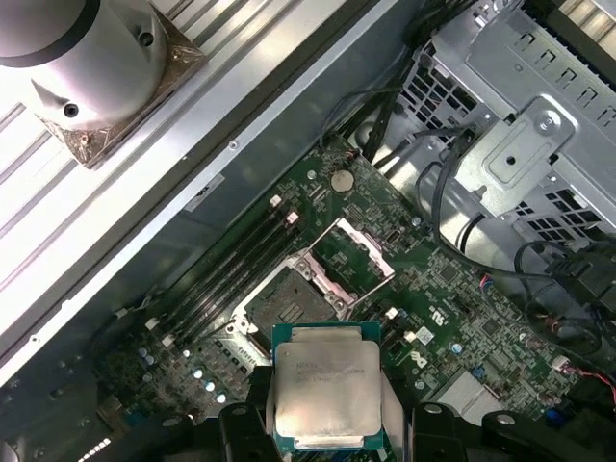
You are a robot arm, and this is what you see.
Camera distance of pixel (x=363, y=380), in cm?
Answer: About 15.4 centimeters
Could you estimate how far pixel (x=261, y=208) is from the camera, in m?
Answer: About 0.339 meters
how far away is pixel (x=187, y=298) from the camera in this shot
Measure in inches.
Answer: About 13.2 inches
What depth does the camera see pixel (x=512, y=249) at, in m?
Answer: About 0.347 meters
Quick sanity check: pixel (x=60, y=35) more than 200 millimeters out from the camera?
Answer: Yes
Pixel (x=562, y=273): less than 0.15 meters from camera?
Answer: No
